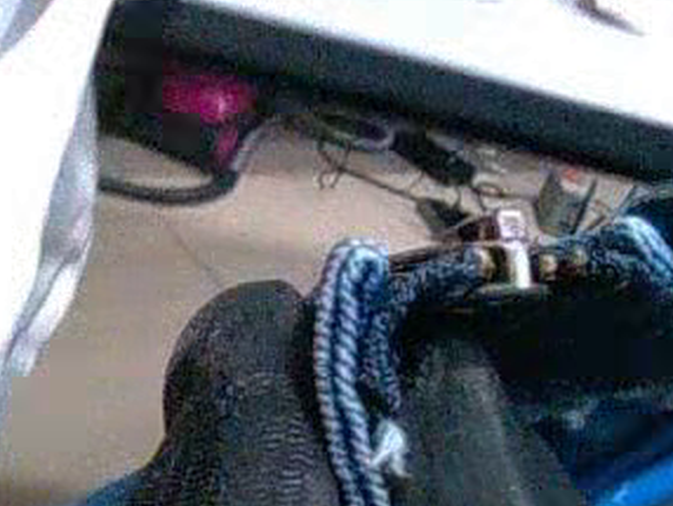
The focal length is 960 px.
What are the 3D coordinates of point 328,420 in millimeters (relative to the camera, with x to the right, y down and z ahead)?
(-1, 12, 67)

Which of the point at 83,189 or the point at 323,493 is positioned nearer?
the point at 323,493

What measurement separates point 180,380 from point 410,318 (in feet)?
0.065

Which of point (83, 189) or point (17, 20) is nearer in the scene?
point (17, 20)

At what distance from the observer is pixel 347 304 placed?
7.2 centimetres

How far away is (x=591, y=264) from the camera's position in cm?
7.3

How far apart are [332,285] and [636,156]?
30.8 centimetres

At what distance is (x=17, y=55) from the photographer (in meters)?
0.247

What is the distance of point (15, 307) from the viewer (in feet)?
0.832

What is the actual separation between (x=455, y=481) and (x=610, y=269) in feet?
0.069

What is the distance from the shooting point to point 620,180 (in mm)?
367

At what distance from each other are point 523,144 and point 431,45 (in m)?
0.049

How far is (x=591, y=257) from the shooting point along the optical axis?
0.073 meters

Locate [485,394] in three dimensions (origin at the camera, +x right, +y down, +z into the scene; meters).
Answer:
(0.011, 0.010, 0.071)

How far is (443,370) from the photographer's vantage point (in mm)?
73

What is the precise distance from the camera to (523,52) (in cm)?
38.4

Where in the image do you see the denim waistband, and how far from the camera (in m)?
(361, 384), 0.070 m

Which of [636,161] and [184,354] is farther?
[636,161]
